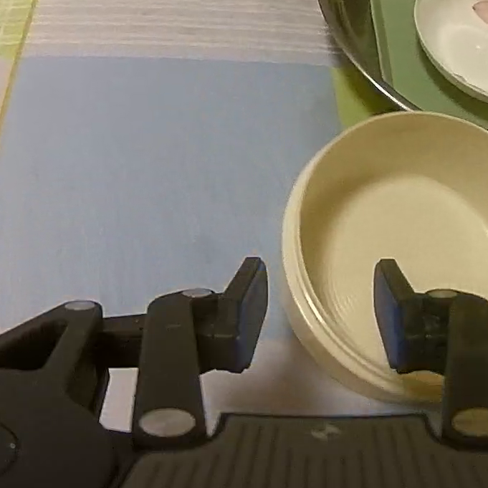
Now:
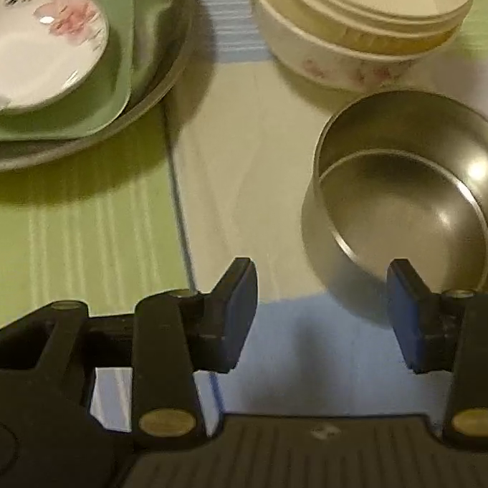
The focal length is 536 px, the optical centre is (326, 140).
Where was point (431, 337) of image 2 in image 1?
on the gripper
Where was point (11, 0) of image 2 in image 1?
out of view
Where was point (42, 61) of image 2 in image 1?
out of view
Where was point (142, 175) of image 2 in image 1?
out of view
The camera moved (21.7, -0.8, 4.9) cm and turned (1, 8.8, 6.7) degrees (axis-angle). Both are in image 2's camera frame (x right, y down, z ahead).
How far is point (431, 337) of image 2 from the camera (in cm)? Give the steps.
Same point in image 1: it moves with the camera, so can't triangulate
Depth ≈ 9.5 cm
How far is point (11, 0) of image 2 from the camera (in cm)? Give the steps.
Same point in image 1: out of view, so can't triangulate
Depth ≈ 28.8 cm
